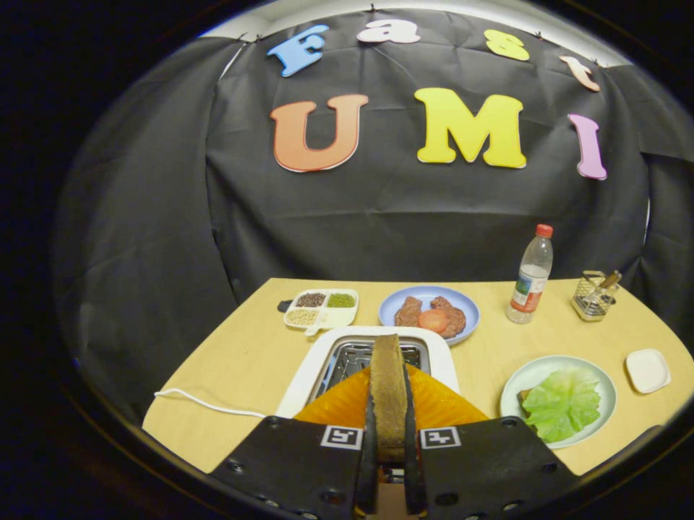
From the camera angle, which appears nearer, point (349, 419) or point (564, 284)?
point (349, 419)

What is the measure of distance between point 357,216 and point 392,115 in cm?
39.0

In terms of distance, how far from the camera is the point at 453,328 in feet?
1.244

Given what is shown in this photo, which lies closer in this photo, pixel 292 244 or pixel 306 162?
pixel 306 162

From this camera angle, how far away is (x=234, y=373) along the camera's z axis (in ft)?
1.017

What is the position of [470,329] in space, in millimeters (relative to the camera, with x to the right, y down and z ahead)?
(212, 143, 349)

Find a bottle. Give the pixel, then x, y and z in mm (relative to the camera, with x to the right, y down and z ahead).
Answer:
(532, 276), at (336, 35, 327)

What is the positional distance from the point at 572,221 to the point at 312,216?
0.919 meters

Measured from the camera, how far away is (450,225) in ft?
2.142

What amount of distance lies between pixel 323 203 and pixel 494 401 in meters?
0.701

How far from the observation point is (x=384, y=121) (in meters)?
0.586

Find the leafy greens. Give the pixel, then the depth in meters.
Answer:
(564, 403), 0.134 meters

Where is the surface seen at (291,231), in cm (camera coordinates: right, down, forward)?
(-18.3, -10.5, 74.1)

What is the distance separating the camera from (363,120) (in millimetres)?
596

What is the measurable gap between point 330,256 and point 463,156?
1.808ft

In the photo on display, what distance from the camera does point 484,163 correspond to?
56.3 cm

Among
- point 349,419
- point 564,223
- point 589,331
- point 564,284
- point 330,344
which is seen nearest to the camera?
point 349,419

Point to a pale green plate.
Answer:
(606, 386)

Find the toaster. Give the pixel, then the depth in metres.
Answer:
(306, 378), 0.144 metres

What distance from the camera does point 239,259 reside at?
808 millimetres

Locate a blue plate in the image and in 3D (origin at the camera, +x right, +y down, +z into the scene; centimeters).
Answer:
[392,303], at (9.7, 10.9, 48.8)

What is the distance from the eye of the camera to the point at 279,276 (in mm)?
810
